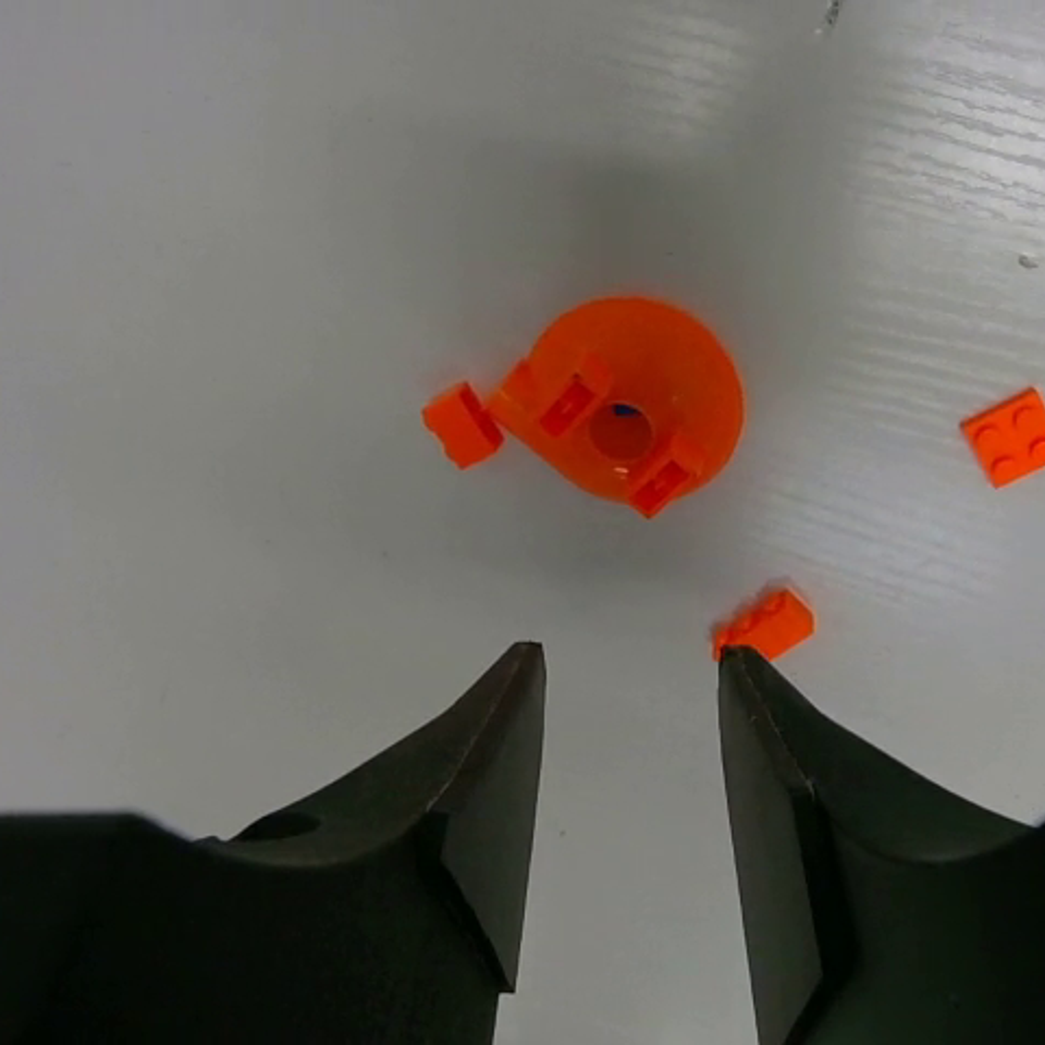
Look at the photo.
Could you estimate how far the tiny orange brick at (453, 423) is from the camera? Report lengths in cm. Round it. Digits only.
18
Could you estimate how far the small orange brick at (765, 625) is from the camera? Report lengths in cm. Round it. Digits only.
20
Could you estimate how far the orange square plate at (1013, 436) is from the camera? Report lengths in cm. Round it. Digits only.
17
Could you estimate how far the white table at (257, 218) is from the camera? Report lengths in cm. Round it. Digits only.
17
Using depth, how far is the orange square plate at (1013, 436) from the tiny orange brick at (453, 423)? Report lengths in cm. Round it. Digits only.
12
